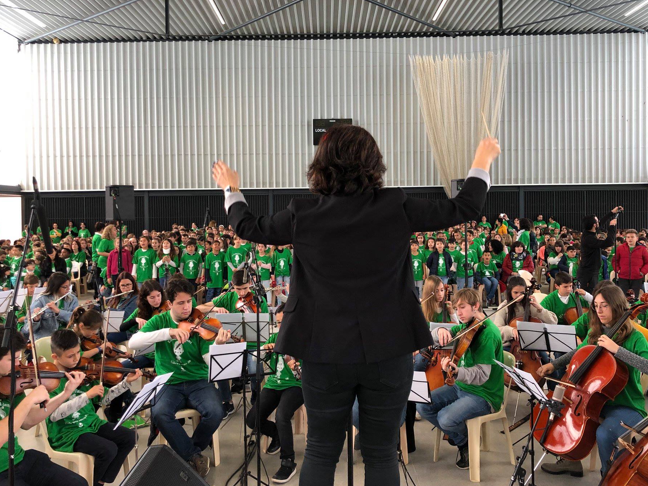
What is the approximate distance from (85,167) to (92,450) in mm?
17793

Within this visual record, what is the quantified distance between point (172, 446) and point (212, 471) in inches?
15.1

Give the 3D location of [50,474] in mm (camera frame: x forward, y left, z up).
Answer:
(3097, 1504, -1274)

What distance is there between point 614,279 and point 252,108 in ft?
43.3

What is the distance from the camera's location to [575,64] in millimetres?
19368

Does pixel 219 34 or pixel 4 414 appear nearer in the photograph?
pixel 4 414

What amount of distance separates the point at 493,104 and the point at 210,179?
9.97m

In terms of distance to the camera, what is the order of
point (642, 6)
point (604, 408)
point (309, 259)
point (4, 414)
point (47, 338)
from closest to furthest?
point (309, 259) → point (4, 414) → point (604, 408) → point (47, 338) → point (642, 6)

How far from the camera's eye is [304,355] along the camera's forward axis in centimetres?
191

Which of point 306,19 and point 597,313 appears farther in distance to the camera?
point 306,19

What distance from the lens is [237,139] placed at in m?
19.7

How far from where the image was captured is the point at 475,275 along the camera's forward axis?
1123 centimetres

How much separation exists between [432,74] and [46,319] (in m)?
15.3

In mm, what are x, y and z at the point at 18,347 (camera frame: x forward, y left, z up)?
(2902, 1581, -542)

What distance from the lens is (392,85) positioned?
1950cm

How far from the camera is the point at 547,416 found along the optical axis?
384 cm

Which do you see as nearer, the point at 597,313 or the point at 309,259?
the point at 309,259

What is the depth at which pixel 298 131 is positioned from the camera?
1971 cm

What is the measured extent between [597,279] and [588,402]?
24.9 feet

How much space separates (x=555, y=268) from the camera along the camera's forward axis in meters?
12.2

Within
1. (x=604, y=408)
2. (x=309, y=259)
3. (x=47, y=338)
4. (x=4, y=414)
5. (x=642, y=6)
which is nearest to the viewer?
(x=309, y=259)

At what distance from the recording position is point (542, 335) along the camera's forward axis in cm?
455

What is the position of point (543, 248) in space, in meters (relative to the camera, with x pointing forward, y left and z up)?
(13.35, -5.16, -0.12)
